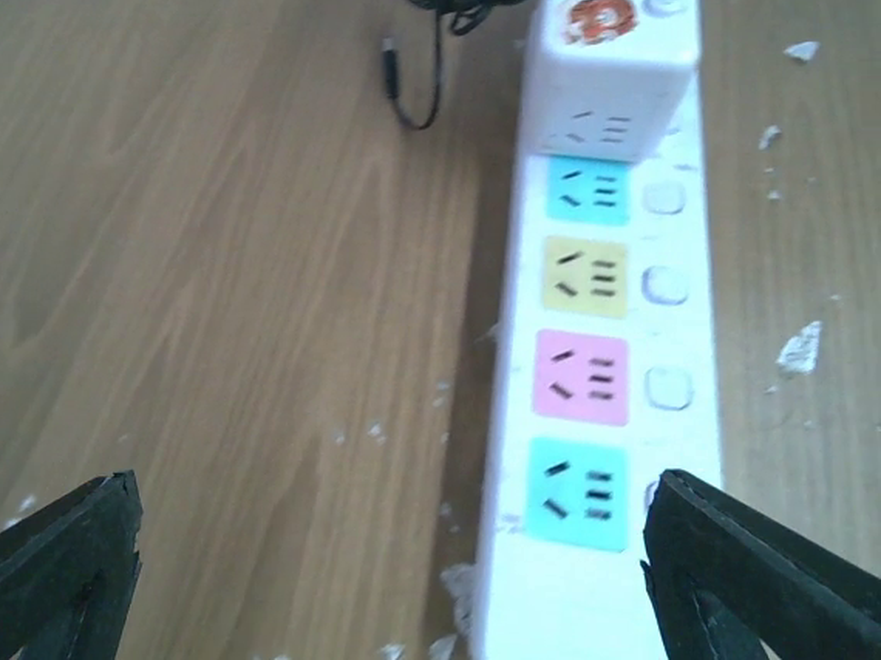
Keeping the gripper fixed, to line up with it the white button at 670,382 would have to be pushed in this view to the left.
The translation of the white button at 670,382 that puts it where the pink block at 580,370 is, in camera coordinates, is 3 cm left, 0 cm up and 0 cm forward.
